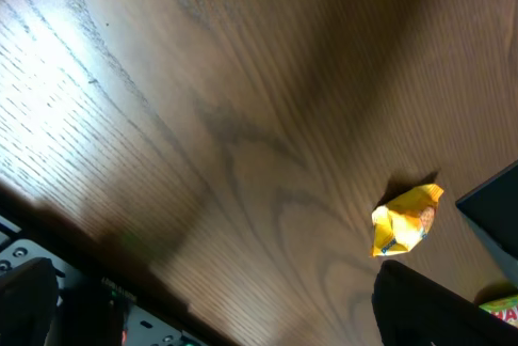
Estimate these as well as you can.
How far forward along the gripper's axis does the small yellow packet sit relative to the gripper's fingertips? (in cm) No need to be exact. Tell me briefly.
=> Estimated 19 centimetres.
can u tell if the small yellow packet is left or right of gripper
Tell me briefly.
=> Right, as far as I can tell.
